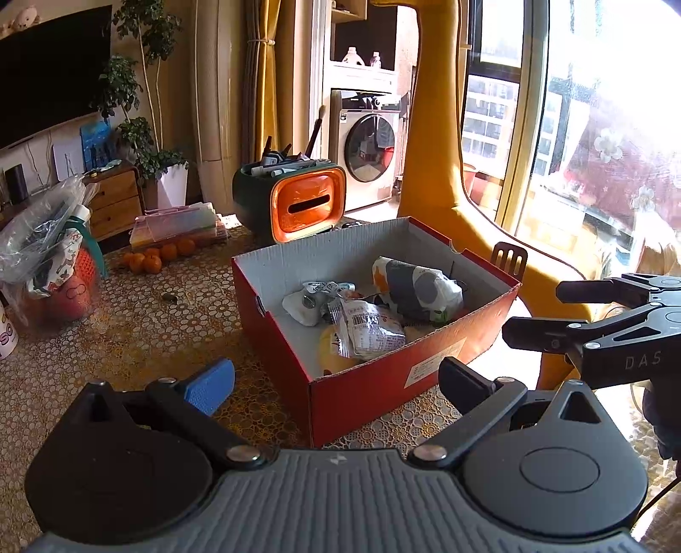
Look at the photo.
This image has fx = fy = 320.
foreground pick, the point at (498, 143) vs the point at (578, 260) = point at (578, 260)
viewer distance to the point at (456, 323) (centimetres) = 27.9
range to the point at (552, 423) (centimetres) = 6.1
